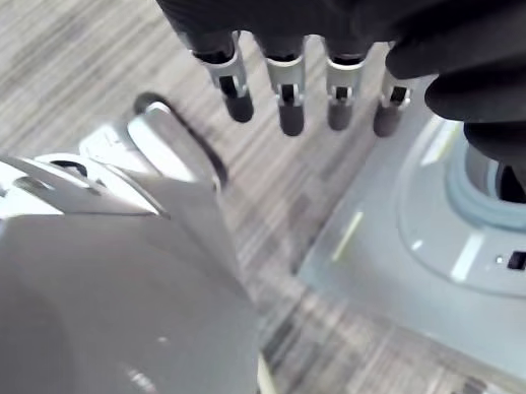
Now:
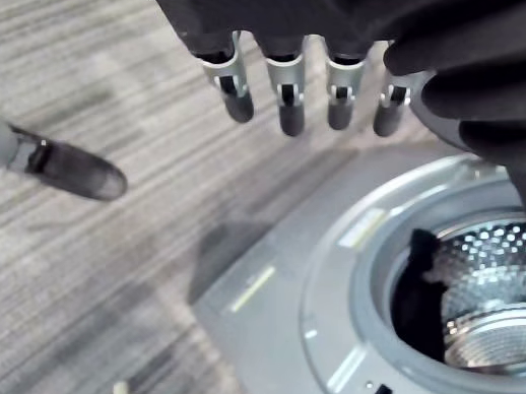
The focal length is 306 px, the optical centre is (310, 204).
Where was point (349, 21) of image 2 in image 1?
on the gripper
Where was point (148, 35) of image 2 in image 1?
hidden
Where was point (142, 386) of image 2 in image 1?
[275, 356]
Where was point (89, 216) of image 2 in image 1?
hidden
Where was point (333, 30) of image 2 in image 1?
on the gripper
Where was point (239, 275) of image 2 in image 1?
[331, 233]
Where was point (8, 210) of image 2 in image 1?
hidden
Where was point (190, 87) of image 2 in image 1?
hidden
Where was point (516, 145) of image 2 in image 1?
on the gripper
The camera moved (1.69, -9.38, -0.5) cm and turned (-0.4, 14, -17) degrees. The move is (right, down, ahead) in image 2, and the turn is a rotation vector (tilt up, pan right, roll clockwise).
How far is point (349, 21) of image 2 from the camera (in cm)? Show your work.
Same point in image 1: it moves with the camera, so can't triangulate
Depth ≈ 7.1 cm
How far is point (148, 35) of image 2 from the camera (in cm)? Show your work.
Same point in image 1: hidden, so can't triangulate
Depth ≈ 52.8 cm
